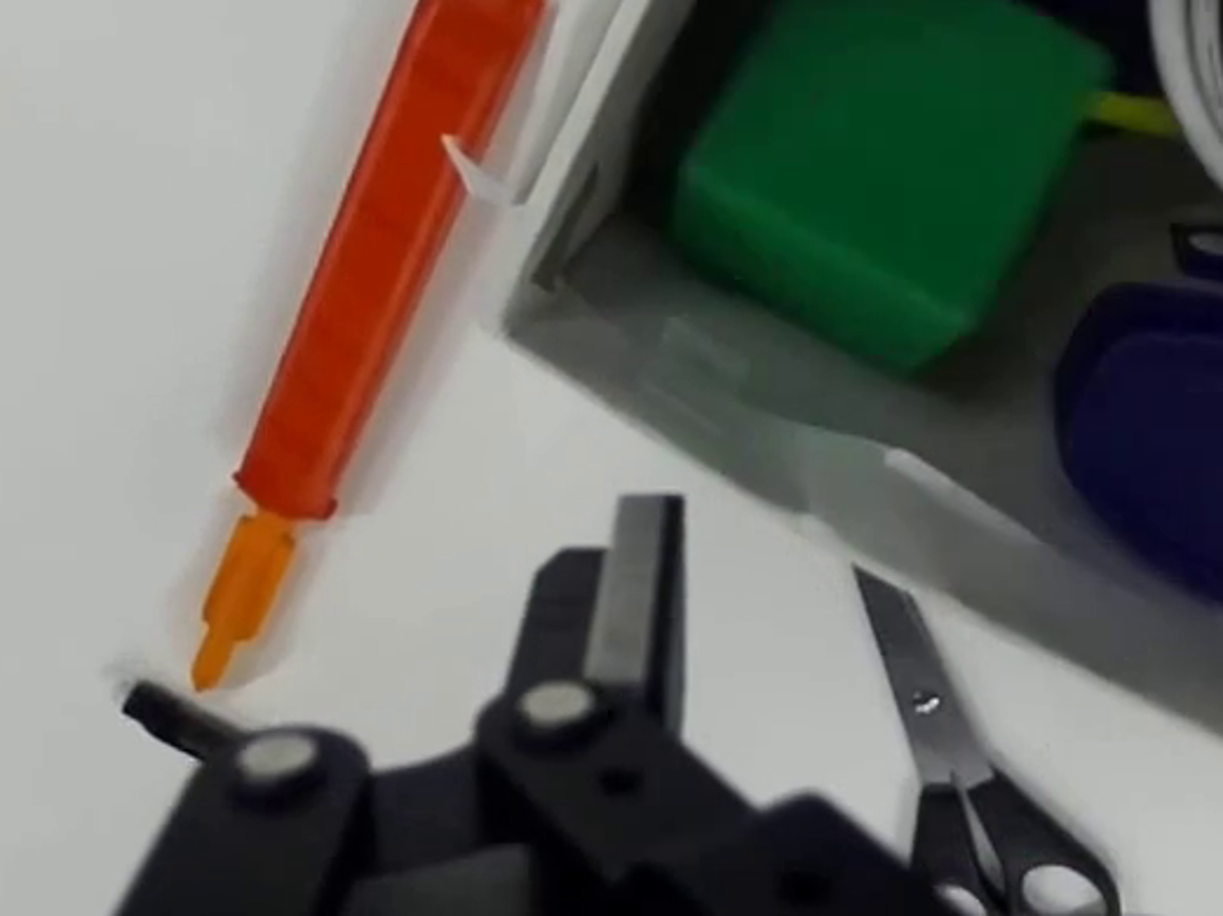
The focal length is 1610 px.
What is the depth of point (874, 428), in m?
0.259
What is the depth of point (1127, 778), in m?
0.361
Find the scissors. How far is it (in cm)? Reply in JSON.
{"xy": [1008, 870], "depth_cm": 37.1}
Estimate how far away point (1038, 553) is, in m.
0.258
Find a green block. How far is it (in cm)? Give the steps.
Pixel: (872, 170)
Endpoints: (735, 66), (1030, 230)
Size in pixels = sqrt((1030 - 735)^2 + (230 - 66)^2) = 338 px
Real size ≈ 5.4 cm
Distance = focal length * real size / size in pixels = 1610 * 5.4 / 338 = 25.7 cm
